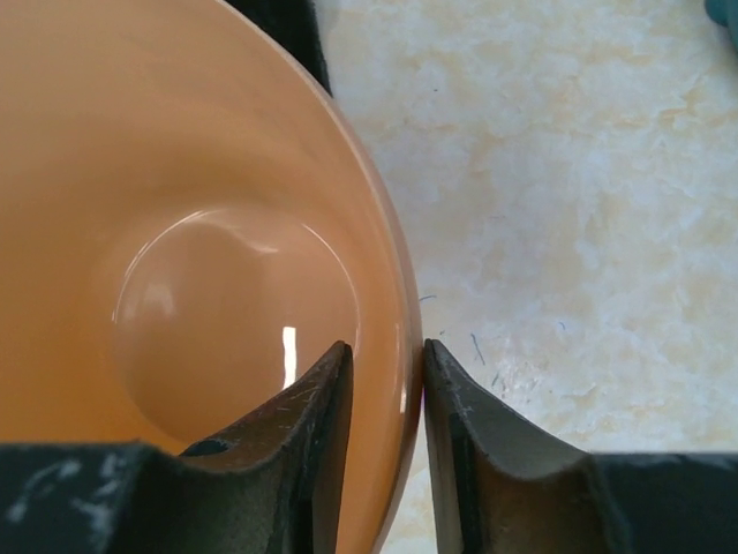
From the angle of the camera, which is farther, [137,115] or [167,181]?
[167,181]

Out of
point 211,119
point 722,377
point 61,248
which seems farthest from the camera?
point 722,377

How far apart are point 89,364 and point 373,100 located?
269 millimetres

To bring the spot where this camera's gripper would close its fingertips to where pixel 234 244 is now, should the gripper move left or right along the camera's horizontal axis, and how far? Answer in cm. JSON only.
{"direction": "left", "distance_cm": 6.2}

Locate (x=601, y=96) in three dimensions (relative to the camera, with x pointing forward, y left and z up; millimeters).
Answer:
(377, -181, 141)

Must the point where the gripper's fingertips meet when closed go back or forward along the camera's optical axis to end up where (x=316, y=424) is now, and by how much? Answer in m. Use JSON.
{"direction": "back", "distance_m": 0.061}

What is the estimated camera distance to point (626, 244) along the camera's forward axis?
36.9 cm

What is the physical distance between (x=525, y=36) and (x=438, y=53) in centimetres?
7.0

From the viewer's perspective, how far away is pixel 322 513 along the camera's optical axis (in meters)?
0.087

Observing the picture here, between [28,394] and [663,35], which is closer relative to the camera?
[28,394]

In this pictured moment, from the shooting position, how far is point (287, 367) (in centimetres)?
20.6

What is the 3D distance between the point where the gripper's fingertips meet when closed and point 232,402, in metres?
0.088

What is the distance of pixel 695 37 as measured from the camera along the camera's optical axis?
1.238ft

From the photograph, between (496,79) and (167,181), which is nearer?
(167,181)

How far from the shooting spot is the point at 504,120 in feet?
1.241

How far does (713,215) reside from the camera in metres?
0.368

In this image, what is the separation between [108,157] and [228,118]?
5.4 centimetres

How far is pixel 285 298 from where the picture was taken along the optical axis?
0.209 meters

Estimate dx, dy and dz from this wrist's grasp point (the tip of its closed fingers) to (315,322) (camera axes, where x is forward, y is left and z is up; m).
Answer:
(0.057, 0.027, 0.003)

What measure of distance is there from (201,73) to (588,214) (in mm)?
307

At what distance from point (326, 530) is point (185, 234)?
15.7 centimetres

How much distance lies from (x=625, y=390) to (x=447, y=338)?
5.51 inches

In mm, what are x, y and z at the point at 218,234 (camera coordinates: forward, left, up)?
(214, 63, 18)

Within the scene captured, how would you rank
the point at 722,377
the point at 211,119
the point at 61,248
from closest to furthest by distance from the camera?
the point at 211,119 → the point at 61,248 → the point at 722,377

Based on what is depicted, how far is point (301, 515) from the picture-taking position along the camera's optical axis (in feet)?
0.230

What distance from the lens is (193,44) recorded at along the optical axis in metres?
0.148

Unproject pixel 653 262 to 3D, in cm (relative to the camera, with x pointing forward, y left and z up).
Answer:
(36.7, -21.8, 1.1)
